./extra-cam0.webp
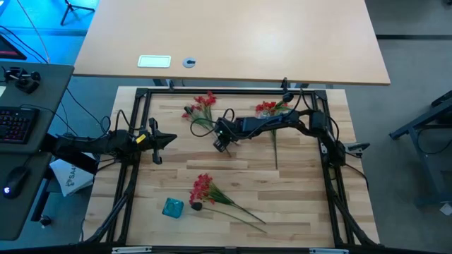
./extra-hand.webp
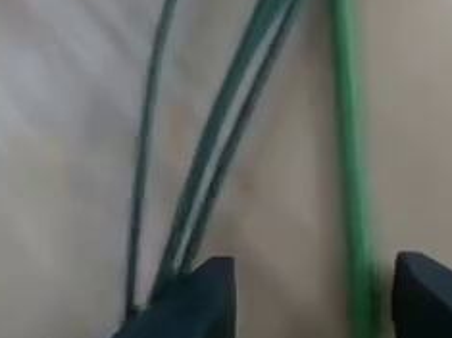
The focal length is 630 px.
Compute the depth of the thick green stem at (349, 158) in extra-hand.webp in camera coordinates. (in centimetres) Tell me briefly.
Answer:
10.4 centimetres or so.
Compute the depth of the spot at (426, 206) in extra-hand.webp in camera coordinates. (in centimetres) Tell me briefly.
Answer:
It's roughly 10.2 centimetres from the lens.
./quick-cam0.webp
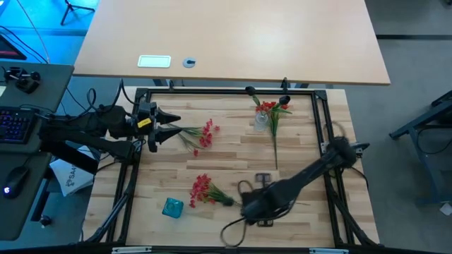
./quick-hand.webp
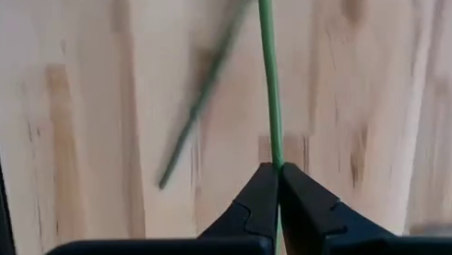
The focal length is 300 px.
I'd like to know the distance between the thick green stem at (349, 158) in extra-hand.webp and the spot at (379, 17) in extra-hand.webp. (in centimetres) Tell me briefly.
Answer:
About 2.6 centimetres.
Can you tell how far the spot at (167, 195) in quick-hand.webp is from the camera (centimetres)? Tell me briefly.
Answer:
Around 23.4 centimetres.
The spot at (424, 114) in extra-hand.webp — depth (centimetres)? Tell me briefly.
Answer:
The spot at (424, 114) in extra-hand.webp sits about 10.4 centimetres away.
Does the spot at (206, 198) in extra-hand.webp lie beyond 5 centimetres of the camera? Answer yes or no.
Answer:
yes
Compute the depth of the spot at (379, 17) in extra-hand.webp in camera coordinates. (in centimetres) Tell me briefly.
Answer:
Looks like 10.8 centimetres.
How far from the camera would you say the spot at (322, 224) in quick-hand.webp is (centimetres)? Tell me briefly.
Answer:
Looks like 6.2 centimetres.
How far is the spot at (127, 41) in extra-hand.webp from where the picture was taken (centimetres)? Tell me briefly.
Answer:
The camera is 11.2 centimetres from the spot at (127, 41) in extra-hand.webp.
